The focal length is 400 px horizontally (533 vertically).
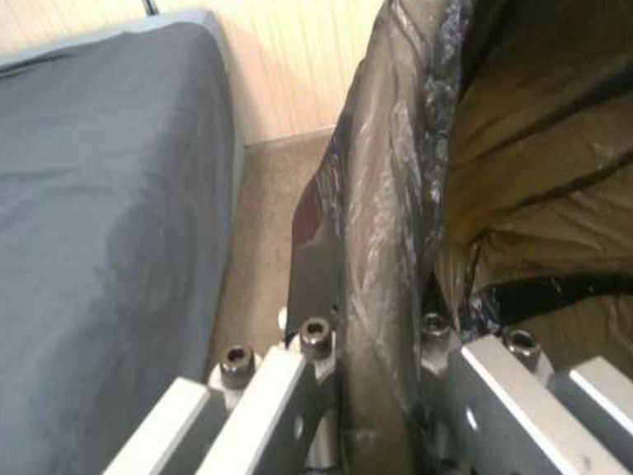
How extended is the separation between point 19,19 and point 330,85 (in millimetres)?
643

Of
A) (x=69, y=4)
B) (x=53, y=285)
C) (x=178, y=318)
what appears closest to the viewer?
(x=53, y=285)

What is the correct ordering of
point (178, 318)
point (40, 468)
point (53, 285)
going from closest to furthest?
point (40, 468) → point (53, 285) → point (178, 318)

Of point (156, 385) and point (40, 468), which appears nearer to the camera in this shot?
point (40, 468)

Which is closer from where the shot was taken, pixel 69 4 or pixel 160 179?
pixel 160 179

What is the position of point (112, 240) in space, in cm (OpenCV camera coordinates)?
(-21.2, 0.2, 41.9)

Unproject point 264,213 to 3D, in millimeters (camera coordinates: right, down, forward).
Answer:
(-110, -38, 849)

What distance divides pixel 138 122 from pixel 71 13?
0.41 meters

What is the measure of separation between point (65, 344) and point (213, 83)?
44.2cm

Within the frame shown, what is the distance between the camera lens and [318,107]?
0.91m

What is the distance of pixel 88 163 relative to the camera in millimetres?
507

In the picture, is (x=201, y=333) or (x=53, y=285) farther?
(x=201, y=333)

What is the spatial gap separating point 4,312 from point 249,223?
493mm

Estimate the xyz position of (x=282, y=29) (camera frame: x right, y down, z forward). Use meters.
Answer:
(-0.069, -0.314, 0.805)

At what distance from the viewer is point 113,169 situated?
0.49 m

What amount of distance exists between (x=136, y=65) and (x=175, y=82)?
0.10 metres

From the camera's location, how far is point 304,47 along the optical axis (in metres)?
0.83

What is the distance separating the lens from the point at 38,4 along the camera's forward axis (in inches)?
30.69

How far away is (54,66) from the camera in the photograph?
2.389 ft

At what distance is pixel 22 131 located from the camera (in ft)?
1.95

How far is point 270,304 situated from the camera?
0.72 m

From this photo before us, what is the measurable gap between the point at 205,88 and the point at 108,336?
1.260 feet

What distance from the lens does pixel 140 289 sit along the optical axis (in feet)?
1.38
